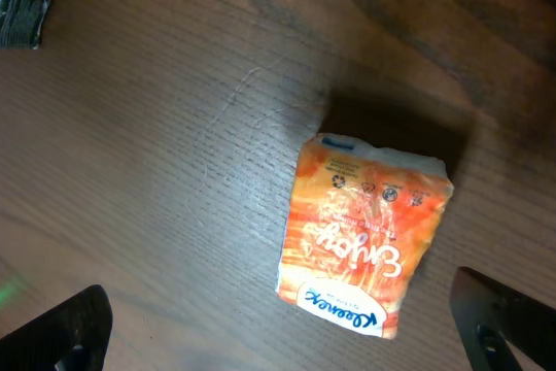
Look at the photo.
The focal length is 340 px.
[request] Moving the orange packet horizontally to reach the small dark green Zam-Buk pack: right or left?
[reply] left
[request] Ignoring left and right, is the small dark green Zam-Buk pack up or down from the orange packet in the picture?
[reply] up
